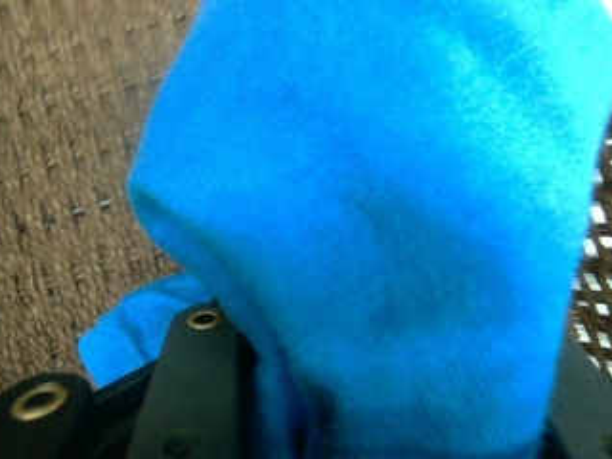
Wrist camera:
Input: How far does the camera sit from the blue cloth at (393, 218), in mm?
Output: 60
Input: distance from camera to the surface at (366, 152), in mm?
Output: 61
Input: Estimate how far from the lens the surface at (94, 414) is. Use mm.
Output: 67
Input: how about the surface at (148, 201), is it farther than 100mm from the camera
Write 1 for yes and 0 for no.
Output: 0
